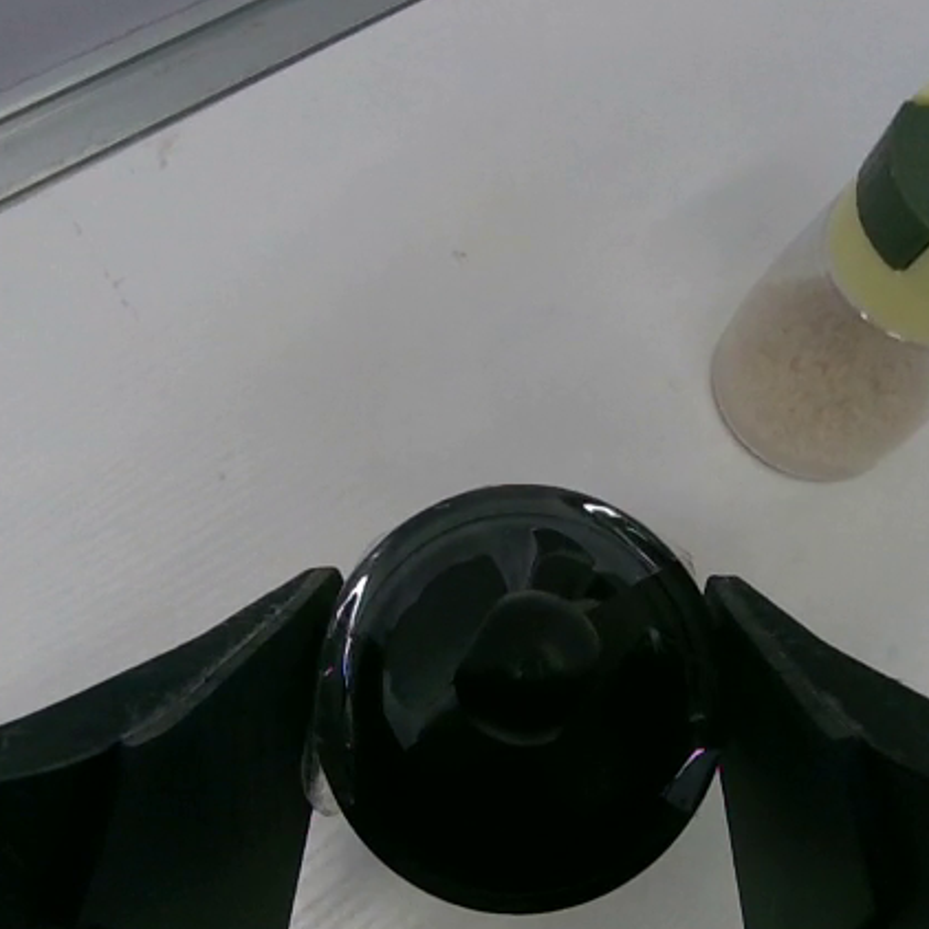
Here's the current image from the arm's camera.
> How far is the black-capped jar near <516, 769> from where the picture was taken?
a) 8.8 inches b) 4.6 inches
b
> Before I do anything, I need to know how wide the black-capped jar near <516, 769> is.
a) 2.2 inches b) 4.1 inches c) 1.2 inches
a
> Which is closest to the camera between the yellow-capped jar near <919, 263> and the table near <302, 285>?
a) the table b) the yellow-capped jar
b
